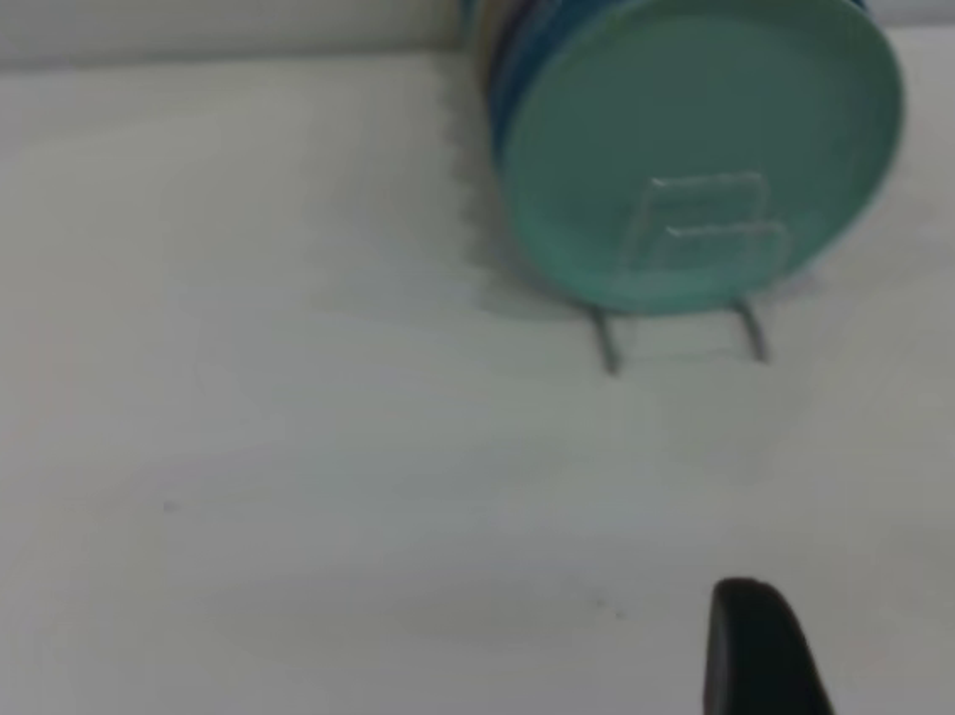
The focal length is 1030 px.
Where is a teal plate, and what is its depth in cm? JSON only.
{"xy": [694, 134], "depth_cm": 48.8}
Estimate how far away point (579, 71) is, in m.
0.455
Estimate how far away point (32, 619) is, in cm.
46.7
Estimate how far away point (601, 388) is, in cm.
54.7
